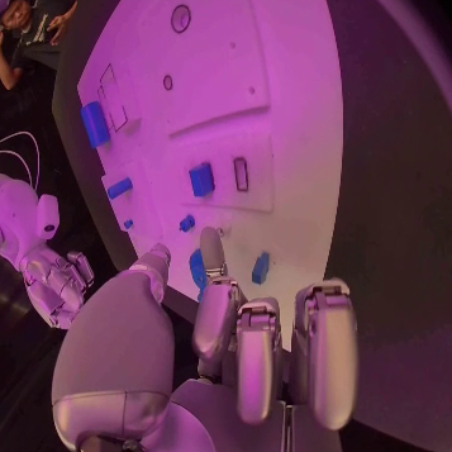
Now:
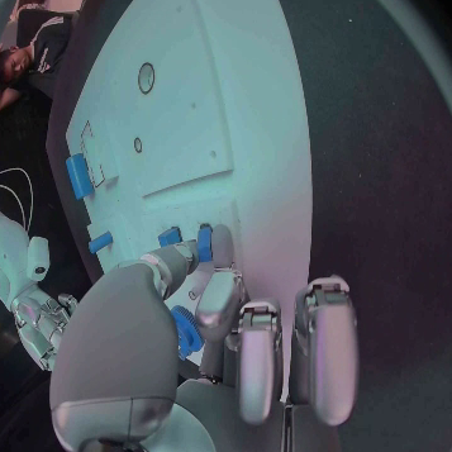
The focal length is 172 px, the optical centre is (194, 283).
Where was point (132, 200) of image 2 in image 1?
[156, 141]
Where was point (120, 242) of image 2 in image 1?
[141, 187]
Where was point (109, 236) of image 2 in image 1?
[128, 182]
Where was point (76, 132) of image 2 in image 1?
[93, 79]
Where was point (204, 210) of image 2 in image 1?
[238, 144]
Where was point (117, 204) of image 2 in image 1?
[138, 147]
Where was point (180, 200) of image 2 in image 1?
[212, 136]
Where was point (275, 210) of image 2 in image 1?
[309, 147]
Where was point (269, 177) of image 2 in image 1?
[304, 116]
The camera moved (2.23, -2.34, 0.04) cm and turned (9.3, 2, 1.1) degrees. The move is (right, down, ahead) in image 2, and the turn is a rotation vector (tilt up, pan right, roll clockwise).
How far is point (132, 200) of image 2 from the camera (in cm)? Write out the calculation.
Match in image 1: (156, 141)
Lens distortion: too large to triangulate
Depth by eye ≈ 19.4 cm
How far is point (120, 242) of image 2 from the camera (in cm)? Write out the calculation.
Match in image 1: (141, 187)
Lens distortion: too large to triangulate
Depth by eye ≈ 25.0 cm
